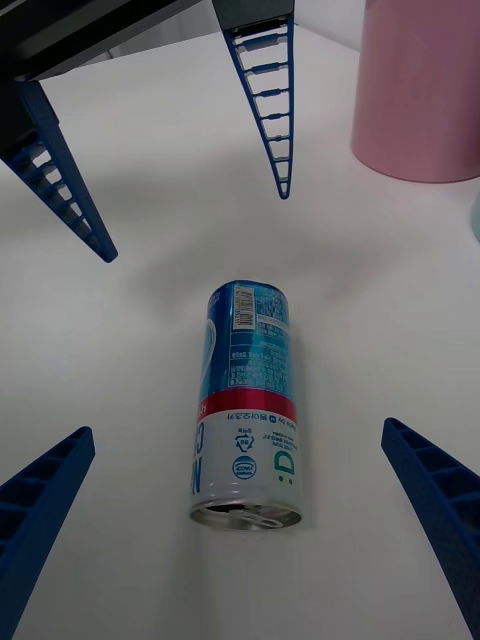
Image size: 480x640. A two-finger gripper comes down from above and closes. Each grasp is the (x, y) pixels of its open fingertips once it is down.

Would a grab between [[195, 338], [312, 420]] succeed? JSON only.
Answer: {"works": true}

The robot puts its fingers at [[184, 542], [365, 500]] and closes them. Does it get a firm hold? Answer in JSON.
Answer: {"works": false, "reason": "off_balance"}

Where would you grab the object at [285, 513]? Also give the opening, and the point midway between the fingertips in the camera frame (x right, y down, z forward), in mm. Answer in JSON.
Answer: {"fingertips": [[184, 399], [313, 396]], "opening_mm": 73, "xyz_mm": [7, 42, 223]}

